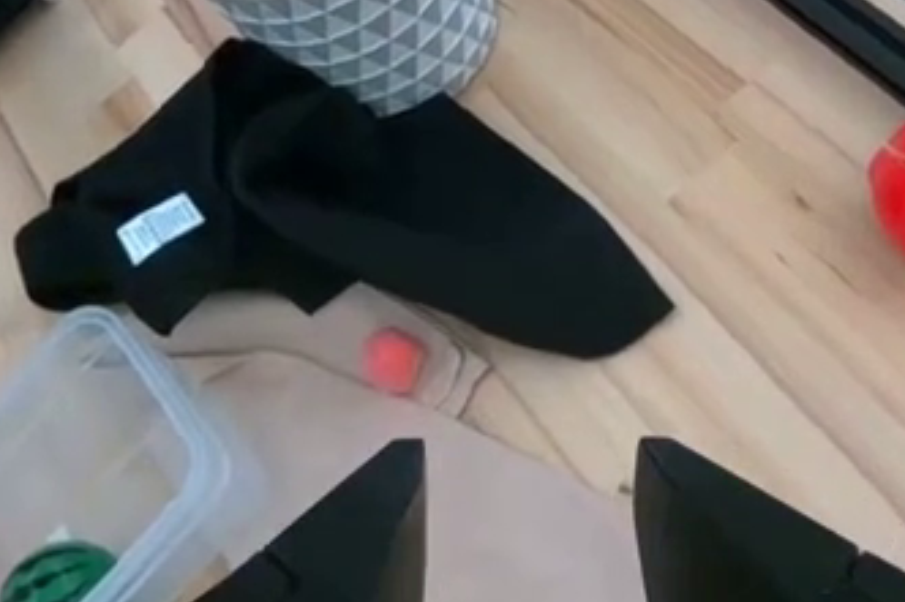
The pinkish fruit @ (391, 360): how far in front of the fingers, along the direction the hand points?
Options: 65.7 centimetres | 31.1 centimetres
31.1 centimetres
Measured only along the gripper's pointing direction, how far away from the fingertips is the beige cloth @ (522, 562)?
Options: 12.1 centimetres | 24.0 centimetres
24.0 centimetres
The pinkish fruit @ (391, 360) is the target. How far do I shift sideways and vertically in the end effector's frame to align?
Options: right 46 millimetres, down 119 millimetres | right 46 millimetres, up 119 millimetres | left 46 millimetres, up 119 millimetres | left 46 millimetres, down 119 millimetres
left 46 millimetres, down 119 millimetres
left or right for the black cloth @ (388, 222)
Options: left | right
left
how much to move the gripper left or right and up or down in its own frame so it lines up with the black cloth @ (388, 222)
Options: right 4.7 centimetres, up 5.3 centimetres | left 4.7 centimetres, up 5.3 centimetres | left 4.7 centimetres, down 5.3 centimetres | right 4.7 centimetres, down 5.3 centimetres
left 4.7 centimetres, down 5.3 centimetres
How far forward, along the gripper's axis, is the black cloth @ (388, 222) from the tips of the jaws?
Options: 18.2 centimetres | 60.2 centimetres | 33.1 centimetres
33.1 centimetres
